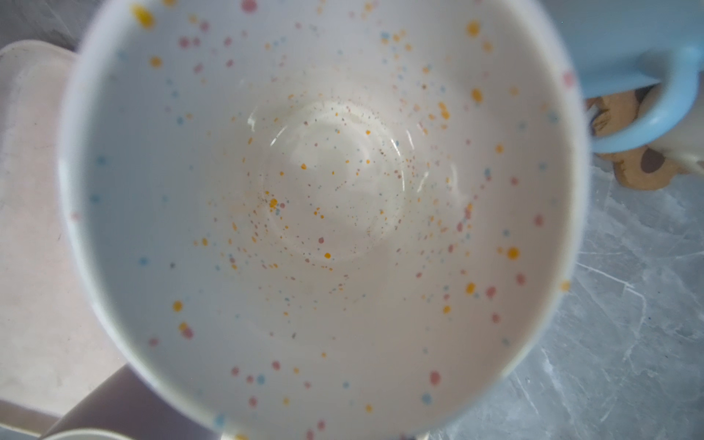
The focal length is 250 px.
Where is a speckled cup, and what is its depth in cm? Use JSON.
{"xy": [323, 165], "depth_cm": 12.7}
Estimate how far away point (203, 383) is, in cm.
5.0
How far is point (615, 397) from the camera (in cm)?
23.5
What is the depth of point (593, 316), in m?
0.23
